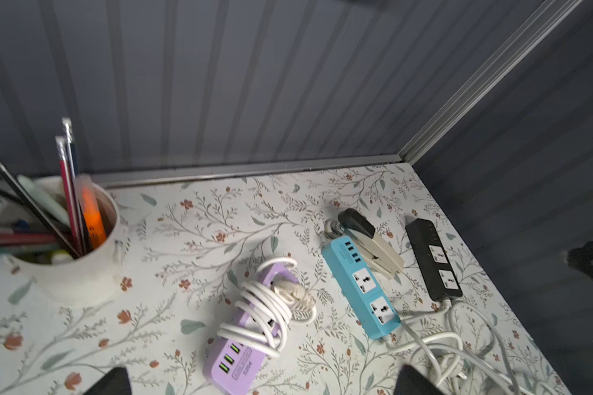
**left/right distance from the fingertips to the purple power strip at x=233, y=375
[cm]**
3.0 cm left, roughly.

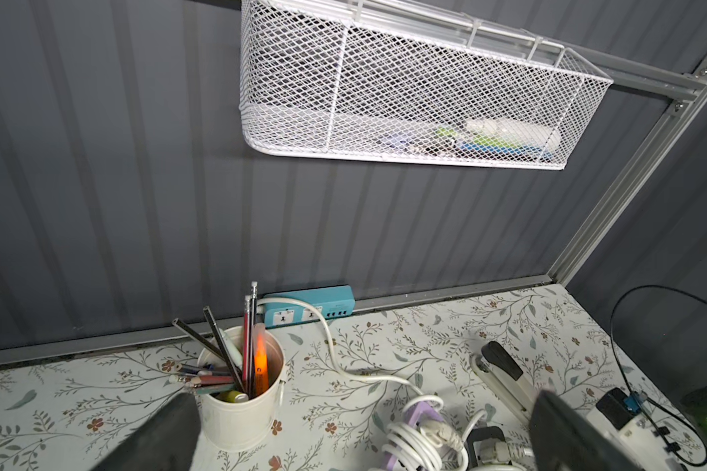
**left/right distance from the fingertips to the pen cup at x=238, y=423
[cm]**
13.8 cm left, roughly.

